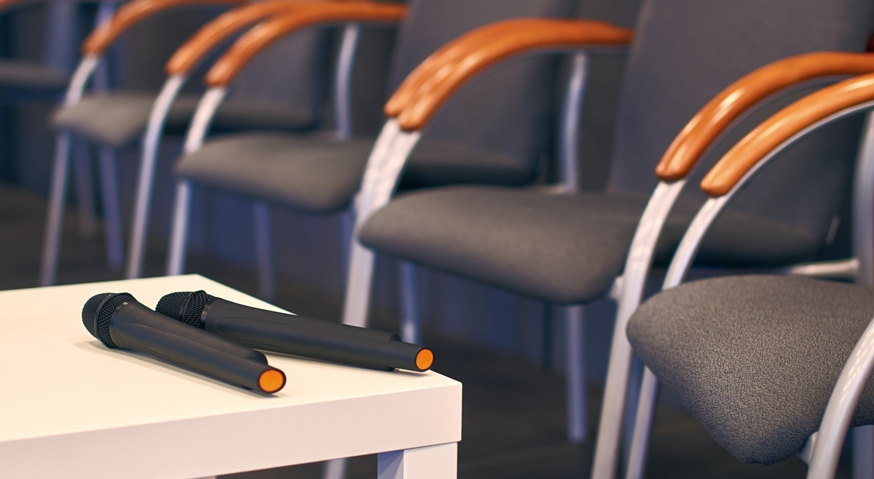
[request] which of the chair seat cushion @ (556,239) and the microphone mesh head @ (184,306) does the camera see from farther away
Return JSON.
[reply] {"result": "chair seat cushion"}
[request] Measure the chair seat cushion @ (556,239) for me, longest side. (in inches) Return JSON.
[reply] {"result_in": 22.6}
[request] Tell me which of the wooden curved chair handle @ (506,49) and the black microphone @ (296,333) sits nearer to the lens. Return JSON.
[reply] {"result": "black microphone"}
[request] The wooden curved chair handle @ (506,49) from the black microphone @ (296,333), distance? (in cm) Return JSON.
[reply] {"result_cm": 94.2}
